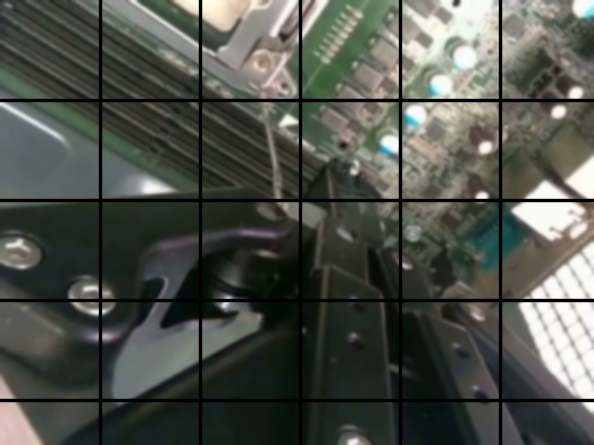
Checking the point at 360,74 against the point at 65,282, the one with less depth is the point at 65,282.
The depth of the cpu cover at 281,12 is 7.0 inches.
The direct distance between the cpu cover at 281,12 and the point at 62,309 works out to 5.6 inches.
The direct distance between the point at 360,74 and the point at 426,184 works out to 2.3 inches.
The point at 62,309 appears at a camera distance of 2.6 inches.
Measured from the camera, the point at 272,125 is 8.1 inches away.
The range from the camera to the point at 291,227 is 4.4 inches.
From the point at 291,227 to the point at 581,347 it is 4.5 inches.
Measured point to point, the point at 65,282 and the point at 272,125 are 5.7 inches apart.
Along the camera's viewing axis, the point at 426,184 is 8.5 inches out.
